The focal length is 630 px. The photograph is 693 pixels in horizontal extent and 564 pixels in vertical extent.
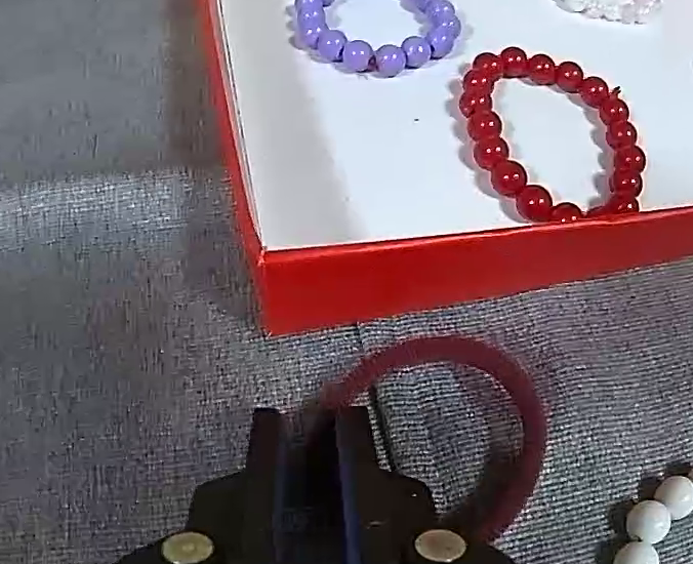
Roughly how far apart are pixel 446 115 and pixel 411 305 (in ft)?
0.21

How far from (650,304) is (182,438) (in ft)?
0.38

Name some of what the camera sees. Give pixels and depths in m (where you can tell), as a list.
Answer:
- red box (510, 265): 0.134 m
- dark red ring (494, 434)

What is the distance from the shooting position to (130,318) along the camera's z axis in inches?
5.52

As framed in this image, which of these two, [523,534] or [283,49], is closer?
[523,534]

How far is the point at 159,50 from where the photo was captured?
0.20 m

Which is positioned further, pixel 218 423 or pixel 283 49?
pixel 283 49

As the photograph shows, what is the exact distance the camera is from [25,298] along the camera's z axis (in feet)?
0.46

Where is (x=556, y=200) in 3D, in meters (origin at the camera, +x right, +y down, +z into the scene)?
(0.055, -0.021, 0.158)

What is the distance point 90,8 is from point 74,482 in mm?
180

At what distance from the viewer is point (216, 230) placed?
0.512 ft

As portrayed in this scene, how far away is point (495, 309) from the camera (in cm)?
14.5

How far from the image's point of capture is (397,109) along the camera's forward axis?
17.6 cm

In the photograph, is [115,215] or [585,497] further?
[115,215]

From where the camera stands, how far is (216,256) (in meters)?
0.15

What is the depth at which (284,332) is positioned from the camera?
13.9 cm

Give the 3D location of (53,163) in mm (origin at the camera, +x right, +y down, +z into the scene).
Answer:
(-84, -34, 166)

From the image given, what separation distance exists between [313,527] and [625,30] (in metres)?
0.20
